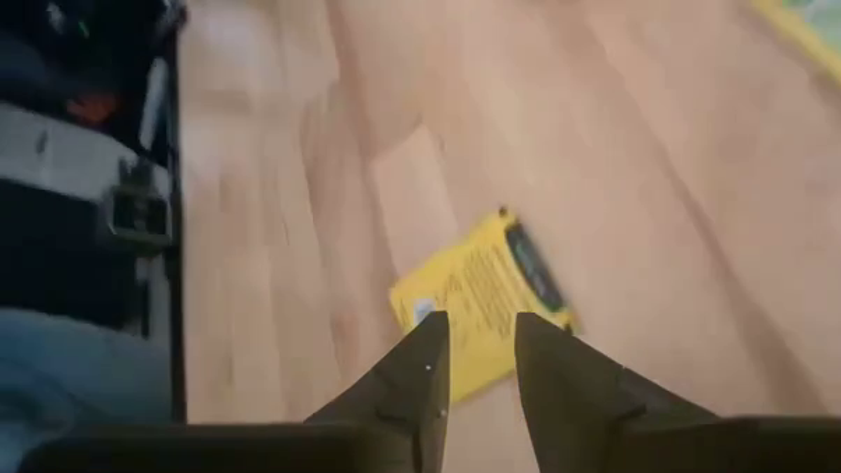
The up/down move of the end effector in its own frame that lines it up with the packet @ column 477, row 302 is 3 cm down.
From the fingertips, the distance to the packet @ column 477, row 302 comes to 9 cm.
